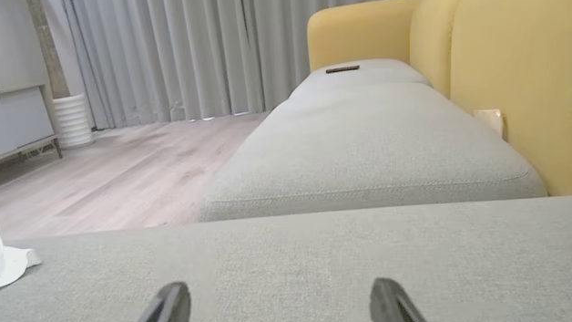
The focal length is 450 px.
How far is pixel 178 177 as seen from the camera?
89.09 inches

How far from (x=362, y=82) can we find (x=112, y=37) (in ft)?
10.237

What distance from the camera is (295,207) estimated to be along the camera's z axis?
707 millimetres

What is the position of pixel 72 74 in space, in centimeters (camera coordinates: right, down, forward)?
(-185.2, -73.8, 405.8)

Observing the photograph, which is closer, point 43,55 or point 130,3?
point 43,55

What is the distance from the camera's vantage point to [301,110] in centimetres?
124.3

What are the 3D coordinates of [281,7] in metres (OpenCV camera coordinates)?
(-0.037, -1.189, 3.895)

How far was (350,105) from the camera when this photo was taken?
120.8cm

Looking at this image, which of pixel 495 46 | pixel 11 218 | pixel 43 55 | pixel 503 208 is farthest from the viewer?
pixel 43 55

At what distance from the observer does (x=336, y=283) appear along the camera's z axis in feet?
1.072

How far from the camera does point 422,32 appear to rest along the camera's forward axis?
226.7 centimetres

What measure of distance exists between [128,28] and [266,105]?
1.337m

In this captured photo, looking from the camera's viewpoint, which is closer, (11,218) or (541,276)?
(541,276)

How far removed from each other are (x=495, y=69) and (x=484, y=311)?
91.3cm

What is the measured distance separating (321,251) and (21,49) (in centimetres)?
385.0

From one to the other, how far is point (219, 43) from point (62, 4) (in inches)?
55.79

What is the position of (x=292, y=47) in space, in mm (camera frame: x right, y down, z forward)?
(52, -905, 3969)

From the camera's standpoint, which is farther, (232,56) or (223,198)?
(232,56)

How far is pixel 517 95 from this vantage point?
903 millimetres

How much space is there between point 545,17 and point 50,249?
818mm

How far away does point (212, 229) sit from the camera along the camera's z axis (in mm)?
491

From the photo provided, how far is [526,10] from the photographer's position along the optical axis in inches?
34.95

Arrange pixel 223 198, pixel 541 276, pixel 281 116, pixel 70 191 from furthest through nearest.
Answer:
pixel 70 191 → pixel 281 116 → pixel 223 198 → pixel 541 276
